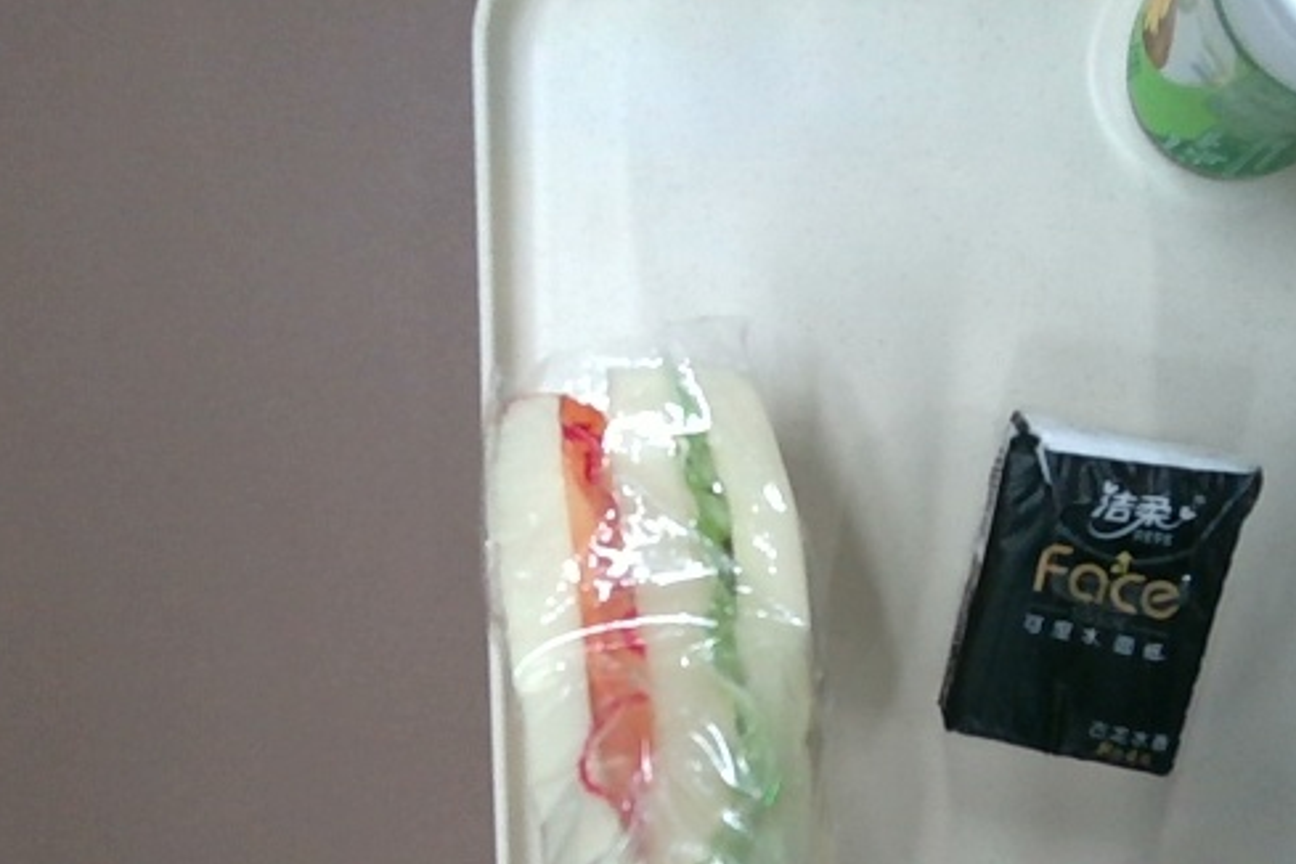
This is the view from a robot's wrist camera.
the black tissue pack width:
0.052 m
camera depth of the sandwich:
0.139 m
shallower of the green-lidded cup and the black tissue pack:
The green-lidded cup
